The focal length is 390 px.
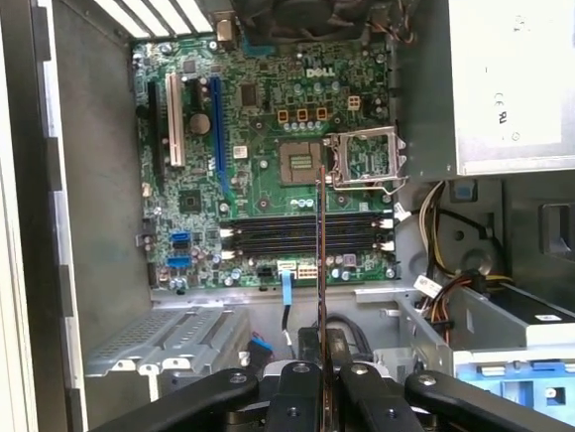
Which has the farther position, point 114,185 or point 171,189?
point 171,189

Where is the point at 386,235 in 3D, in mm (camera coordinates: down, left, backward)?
(18, -92, -363)

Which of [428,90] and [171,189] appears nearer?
[428,90]

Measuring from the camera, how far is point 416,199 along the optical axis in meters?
0.377

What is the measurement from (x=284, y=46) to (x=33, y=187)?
9.70 inches

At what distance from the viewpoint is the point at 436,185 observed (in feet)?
1.218

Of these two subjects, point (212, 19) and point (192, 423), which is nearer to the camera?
point (192, 423)

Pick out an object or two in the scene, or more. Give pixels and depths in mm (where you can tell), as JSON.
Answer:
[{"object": "ram", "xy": [321, 260]}, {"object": "open processor socket", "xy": [368, 162], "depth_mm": 371}, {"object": "green motherboard", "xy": [263, 125], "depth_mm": 376}]

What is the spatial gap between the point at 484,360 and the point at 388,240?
5.83 inches

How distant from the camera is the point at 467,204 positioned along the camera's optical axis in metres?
0.377

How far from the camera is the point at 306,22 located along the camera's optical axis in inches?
11.30

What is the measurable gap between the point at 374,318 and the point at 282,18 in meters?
0.283

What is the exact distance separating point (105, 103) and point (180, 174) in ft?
0.293

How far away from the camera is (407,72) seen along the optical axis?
1.081ft

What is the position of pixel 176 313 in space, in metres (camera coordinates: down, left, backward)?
(0.093, 0.106, -0.376)

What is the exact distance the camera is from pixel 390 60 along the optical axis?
37.0 cm

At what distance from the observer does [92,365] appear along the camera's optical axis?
26.1 centimetres

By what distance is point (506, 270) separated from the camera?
37.1 cm
